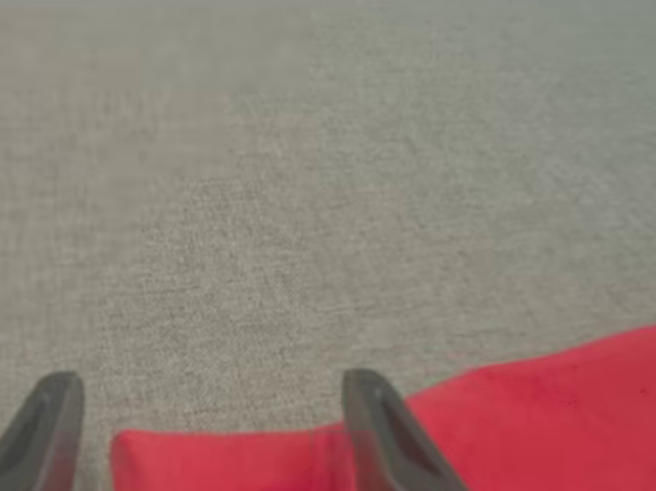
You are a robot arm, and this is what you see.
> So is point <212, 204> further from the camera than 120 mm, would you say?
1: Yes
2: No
1
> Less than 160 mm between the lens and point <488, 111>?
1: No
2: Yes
1
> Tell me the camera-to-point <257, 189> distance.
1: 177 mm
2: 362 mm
1
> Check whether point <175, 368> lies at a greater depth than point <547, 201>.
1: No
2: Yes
1
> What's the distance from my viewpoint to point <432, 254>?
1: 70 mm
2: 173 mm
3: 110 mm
2
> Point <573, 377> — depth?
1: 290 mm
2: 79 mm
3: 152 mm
3
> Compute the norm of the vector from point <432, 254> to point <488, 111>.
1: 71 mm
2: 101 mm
1
